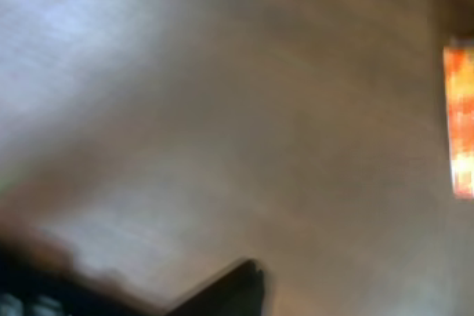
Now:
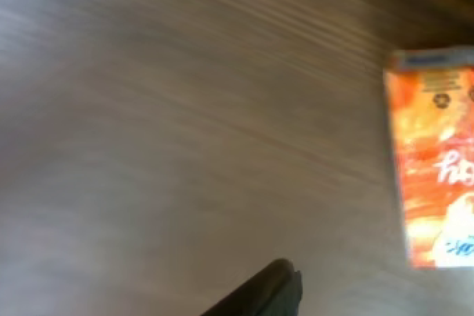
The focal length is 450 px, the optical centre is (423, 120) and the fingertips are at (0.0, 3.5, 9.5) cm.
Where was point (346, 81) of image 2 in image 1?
[416, 59]
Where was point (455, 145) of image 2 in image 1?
out of view
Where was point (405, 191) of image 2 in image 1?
[453, 135]
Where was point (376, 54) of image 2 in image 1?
[438, 41]
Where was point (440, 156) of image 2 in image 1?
out of view
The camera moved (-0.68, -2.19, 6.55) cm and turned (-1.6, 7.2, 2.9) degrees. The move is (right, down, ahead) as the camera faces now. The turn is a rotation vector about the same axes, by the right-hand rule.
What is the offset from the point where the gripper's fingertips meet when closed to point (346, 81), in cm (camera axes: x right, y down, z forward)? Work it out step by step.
In image 1: (416, 59)
Lens distortion: small
Corrected for the turn = (416, 59) rotated by (1.6, -7.2, -2.9) degrees = (355, 47)
Disparity in y = 47 - 81 = -34 px
Pixels from centre = 47 - 120 = -73 px
Depth = (focal length · move down - pixels from centre · move ahead) / disparity = (450 · (-2.19) - (-73) · 6.55) / (-34) = (-985.5 - (-478.15)) / (-34) = -507.35 / (-34) = 14.9 cm
Right of the camera = (x - centre x) · depth / focal length = (346 - 423) · 14.9 / 450 = -2.5 cm
Down from the camera = (y - centre y) · depth / focal length = (81 - 120) · 14.9 / 450 = -1.3 cm
Offset = (right, down, depth) - fingertips = (-2.5, -1.3, 14.9) - (0.0, 3.5, 9.5) = (-2.5, -4.8, 5.4) cm
Would the fingertips close on that exact spot? no
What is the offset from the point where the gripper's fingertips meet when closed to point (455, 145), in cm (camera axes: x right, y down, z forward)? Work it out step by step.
In image 1: out of view, so can't triangulate
Depth ≈ 13.4 cm
Right of the camera = (x - centre x) · depth / focal length = (455 - 423) · 13.4 / 450 = 1.0 cm
Down from the camera = (y - centre y) · depth / focal length = (145 - 120) · 13.4 / 450 = 0.7 cm
Offset = (right, down, depth) - fingertips = (1.0, 0.7, 13.4) - (0.0, 3.5, 9.5) = (1.0, -2.8, 3.9) cm
Would the fingertips close on that exact spot? no
